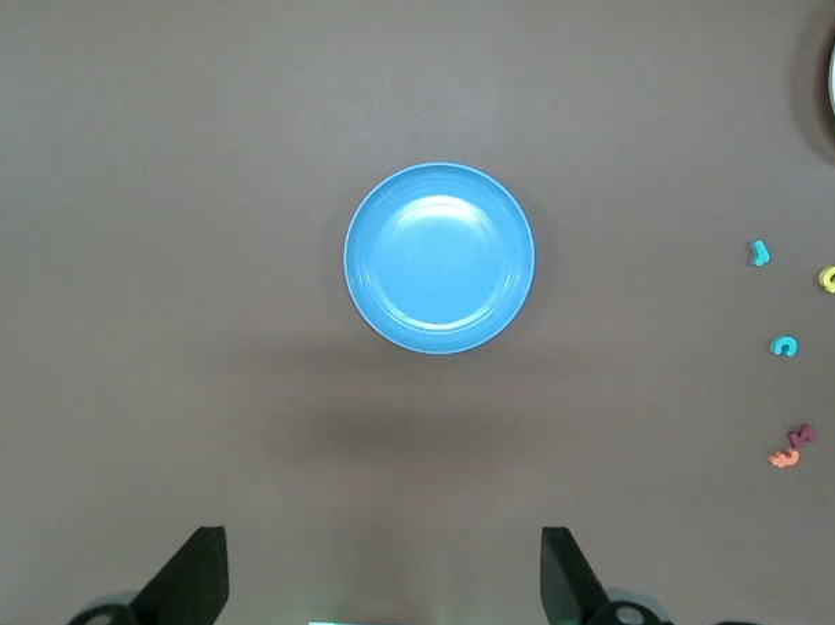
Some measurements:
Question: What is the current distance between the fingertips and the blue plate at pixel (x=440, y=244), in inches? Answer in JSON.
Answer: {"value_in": 17.1}

